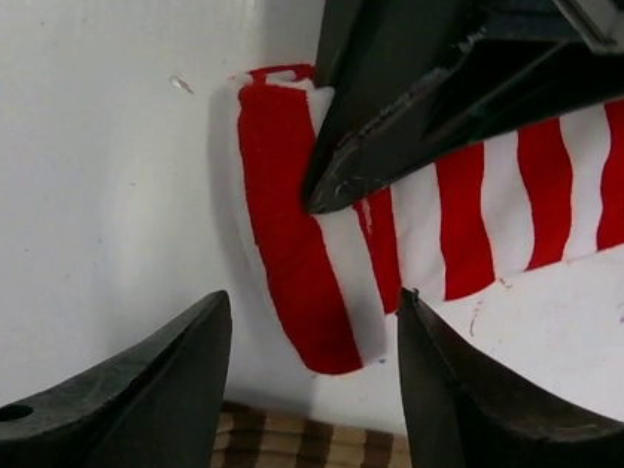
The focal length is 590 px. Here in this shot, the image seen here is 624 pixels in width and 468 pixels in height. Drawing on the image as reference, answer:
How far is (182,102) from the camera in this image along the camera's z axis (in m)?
0.16

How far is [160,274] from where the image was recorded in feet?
0.56

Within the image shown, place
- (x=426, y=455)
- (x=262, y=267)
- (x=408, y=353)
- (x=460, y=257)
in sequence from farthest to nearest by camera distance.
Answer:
(x=460, y=257), (x=262, y=267), (x=408, y=353), (x=426, y=455)

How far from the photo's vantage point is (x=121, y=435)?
75mm

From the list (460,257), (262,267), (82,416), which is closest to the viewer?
(82,416)

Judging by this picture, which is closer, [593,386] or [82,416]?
[82,416]

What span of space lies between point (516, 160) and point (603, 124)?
0.03m

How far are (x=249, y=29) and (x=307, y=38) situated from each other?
0.02m

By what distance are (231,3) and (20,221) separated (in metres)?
0.08

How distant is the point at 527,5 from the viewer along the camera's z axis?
3.59 inches

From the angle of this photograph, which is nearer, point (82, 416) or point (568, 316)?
point (82, 416)

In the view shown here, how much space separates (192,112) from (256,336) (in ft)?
0.23

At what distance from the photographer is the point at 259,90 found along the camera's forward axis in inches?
5.79

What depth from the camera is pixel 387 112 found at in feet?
0.39

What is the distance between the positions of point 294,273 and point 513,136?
8.4cm

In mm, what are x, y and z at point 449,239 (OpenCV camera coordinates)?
(45, 2, 192)

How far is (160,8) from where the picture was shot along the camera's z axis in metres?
0.15

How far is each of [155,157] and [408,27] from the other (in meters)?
0.08

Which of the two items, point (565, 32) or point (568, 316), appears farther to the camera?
point (568, 316)

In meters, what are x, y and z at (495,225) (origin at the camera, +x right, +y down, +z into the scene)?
(0.062, -0.003, 0.196)

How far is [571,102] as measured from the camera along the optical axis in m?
0.14

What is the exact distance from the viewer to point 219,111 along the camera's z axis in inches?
6.40

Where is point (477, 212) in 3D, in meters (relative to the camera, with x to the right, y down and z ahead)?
(0.055, -0.007, 0.193)
